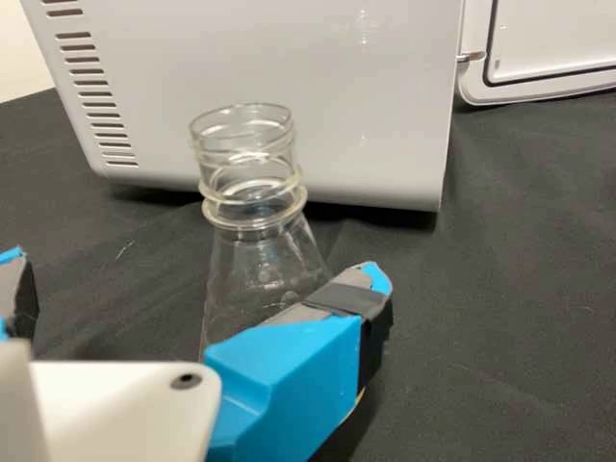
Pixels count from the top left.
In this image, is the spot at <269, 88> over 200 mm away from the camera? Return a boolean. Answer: True
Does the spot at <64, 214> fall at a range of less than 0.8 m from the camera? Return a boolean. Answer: True
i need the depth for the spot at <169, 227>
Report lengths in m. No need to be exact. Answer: 0.35 m.
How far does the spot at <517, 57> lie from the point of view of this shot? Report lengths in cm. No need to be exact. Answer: 48 cm.
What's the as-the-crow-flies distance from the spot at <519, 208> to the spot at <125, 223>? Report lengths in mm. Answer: 317 mm.
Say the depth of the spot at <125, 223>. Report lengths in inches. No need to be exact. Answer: 14 in.
